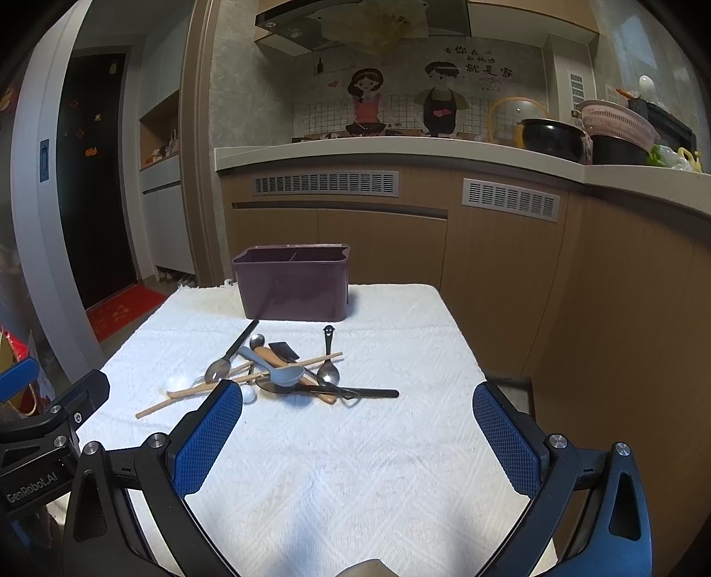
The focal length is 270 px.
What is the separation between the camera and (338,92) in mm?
1192

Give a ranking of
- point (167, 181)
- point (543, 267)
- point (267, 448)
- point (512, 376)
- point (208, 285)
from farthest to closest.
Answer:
1. point (167, 181)
2. point (208, 285)
3. point (512, 376)
4. point (543, 267)
5. point (267, 448)

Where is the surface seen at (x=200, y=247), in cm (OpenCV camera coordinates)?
(-71.2, -24.4, 108.8)

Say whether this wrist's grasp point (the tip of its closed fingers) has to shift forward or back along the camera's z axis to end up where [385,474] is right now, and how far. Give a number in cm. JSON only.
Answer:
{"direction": "forward", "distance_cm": 8.7}

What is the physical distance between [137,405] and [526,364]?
1.094 meters

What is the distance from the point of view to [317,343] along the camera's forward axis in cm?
39.9

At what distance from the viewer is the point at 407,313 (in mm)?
476

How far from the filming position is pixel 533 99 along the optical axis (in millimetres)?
825

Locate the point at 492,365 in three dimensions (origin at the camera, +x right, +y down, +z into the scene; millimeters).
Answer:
(503, 238, 912)

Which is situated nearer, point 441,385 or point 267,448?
point 267,448

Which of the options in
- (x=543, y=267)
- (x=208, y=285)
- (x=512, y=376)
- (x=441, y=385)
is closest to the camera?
(x=441, y=385)

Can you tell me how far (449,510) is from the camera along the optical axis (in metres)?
0.176

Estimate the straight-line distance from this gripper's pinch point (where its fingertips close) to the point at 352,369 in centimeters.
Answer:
22.9

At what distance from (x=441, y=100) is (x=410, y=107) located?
0.543 feet

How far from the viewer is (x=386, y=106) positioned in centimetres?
114.5

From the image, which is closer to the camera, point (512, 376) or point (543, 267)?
point (543, 267)

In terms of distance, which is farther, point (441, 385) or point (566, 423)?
point (566, 423)

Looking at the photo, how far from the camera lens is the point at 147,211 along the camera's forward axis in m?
1.670

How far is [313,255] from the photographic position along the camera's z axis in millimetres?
476

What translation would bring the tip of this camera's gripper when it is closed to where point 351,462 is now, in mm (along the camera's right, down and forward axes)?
(-6, 117, 100)

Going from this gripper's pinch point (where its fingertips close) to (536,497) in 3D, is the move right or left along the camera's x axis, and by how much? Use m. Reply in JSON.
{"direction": "right", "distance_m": 0.043}

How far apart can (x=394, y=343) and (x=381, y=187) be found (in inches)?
22.79

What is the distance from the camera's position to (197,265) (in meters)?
1.147

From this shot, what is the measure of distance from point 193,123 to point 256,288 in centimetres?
96.1

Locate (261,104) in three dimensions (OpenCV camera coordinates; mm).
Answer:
(-498, -1020, 1092)

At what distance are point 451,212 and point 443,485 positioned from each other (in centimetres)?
72.7

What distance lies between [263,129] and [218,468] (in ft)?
4.881
